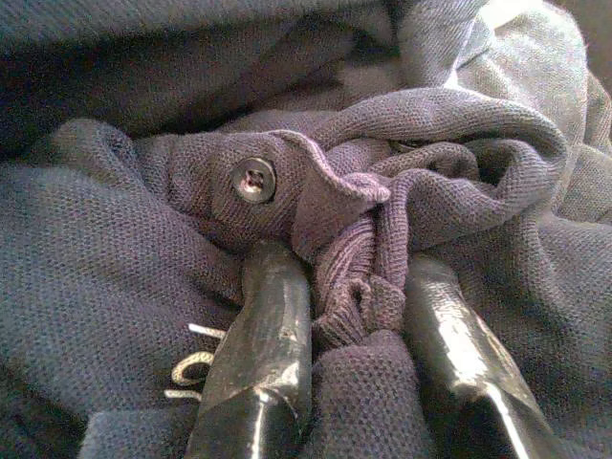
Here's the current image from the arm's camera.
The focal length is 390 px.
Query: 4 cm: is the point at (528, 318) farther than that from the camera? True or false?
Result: true
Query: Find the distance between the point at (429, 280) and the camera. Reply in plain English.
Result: I'd estimate 7.5 cm.
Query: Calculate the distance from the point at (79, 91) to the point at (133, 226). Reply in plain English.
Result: Somewhere around 3.8 cm.
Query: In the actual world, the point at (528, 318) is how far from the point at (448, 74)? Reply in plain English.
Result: Roughly 7.0 cm.
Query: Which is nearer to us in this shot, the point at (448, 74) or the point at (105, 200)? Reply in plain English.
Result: Closer: the point at (105, 200)
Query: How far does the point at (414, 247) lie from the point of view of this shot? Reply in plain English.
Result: The point at (414, 247) sits about 8.6 cm away.
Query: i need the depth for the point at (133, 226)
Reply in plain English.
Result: Estimated at 7.7 cm.
